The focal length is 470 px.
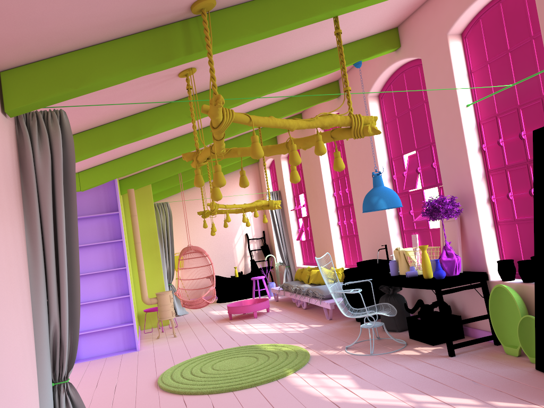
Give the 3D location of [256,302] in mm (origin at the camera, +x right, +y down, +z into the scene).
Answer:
(-337, 1990, 10129)

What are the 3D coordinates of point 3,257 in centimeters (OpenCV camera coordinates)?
(-159, 28, 279)

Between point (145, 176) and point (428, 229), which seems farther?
point (145, 176)

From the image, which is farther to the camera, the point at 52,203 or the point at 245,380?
the point at 245,380

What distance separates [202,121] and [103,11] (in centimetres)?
417

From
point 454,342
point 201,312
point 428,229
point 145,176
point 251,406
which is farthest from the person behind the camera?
point 201,312

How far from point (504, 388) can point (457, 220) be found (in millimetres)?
2132

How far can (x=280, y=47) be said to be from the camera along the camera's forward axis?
518 cm

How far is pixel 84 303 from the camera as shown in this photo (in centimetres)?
767

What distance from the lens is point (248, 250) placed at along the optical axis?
14015mm

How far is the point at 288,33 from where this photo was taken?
4.84 meters

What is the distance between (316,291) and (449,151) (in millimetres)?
3844

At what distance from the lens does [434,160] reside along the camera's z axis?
20.8ft

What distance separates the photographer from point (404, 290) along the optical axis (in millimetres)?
7128

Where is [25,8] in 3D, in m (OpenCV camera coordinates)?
(-1.37, -1.12, 2.62)

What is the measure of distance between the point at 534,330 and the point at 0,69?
507cm

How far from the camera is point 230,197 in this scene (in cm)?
1402

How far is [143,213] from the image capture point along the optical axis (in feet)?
33.4

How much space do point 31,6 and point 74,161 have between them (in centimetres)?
122

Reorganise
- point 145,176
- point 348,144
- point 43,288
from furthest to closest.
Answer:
point 145,176 → point 348,144 → point 43,288

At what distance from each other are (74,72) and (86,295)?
5.47 metres

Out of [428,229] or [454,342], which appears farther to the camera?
[428,229]

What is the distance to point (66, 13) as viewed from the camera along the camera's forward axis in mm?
2836
